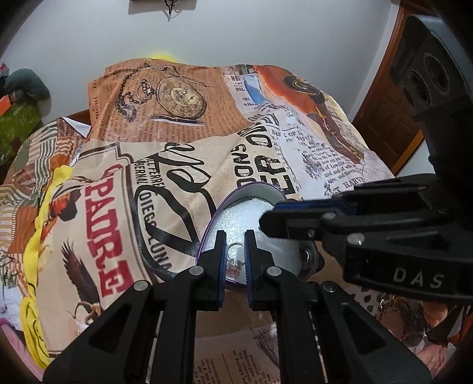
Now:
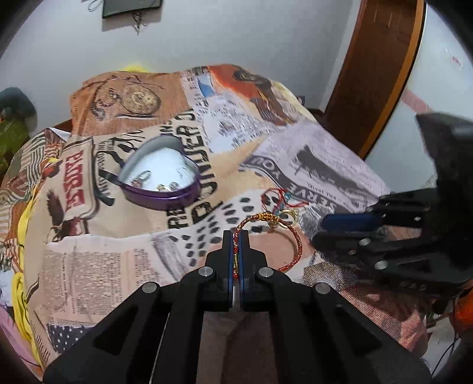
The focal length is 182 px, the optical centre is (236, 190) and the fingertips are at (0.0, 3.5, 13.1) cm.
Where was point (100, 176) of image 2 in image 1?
[150, 236]
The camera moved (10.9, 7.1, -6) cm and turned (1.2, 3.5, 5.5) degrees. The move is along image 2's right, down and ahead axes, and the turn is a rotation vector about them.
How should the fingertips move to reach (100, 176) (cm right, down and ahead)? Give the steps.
Match in image 1: (150, 236)
Lens distortion: too large to triangulate
Depth by eye: about 20.0 cm
Right of the camera: about -19.0 cm
Down from the camera: about -1.9 cm
Offset = (right, down, depth) - fingertips = (-19.0, -1.9, 20.0) - (0.0, 3.5, 13.1) = (-19.0, -5.4, 6.9) cm
Is that point where the fingertips would close? no
